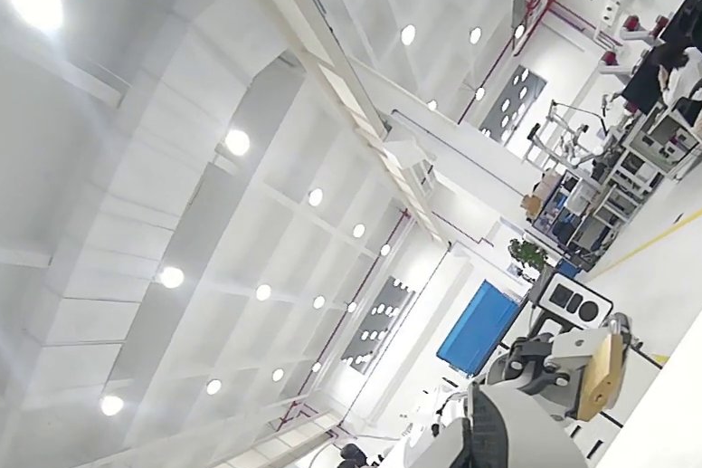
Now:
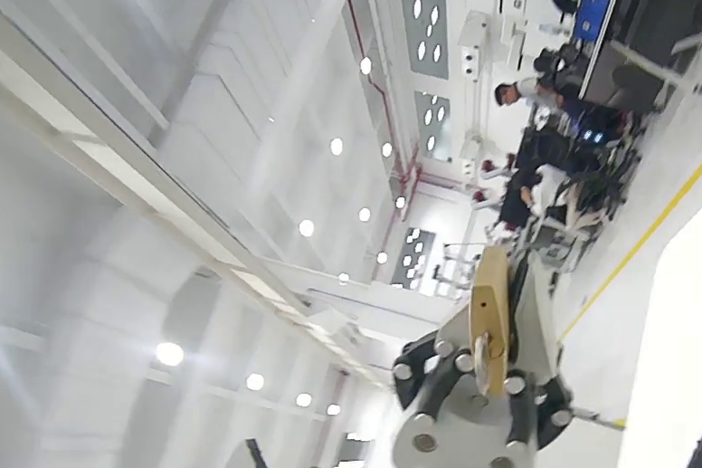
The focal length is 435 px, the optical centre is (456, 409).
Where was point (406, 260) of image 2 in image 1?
[505, 104]
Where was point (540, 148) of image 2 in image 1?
[697, 27]
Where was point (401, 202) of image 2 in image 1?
[520, 31]
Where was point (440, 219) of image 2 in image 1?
[557, 66]
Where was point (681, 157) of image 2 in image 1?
out of view
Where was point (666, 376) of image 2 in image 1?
[698, 354]
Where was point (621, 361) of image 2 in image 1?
[683, 297]
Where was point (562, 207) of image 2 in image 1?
[696, 103]
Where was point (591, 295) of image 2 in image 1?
[684, 214]
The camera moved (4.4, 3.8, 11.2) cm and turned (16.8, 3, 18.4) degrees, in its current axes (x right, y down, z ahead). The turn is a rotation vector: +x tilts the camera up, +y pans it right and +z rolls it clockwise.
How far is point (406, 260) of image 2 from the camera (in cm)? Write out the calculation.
Same point in image 1: (505, 104)
Lens distortion: small
With the camera's turn undone = (505, 104) rotated by (-16.8, -3, -18.4) degrees = (411, 267)
Disparity in y = 267 - 260 = 7 px, too small to triangulate
Estimated depth: about 586.7 cm
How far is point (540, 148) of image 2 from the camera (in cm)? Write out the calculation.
Same point in image 1: (697, 27)
Lens distortion: too large to triangulate
Estimated depth: about 396.5 cm
